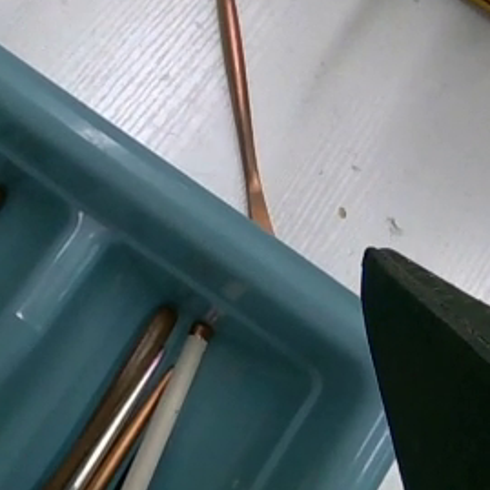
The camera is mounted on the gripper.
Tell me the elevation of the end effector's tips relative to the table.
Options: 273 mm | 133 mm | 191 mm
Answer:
191 mm
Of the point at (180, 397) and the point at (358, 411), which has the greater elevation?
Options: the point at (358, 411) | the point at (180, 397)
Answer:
the point at (358, 411)
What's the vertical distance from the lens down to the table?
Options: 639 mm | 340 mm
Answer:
340 mm
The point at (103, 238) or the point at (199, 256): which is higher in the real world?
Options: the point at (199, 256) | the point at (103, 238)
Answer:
the point at (199, 256)
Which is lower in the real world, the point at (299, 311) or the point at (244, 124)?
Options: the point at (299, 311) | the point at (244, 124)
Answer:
the point at (244, 124)
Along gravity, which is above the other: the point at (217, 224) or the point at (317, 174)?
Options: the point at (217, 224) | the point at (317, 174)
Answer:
the point at (217, 224)
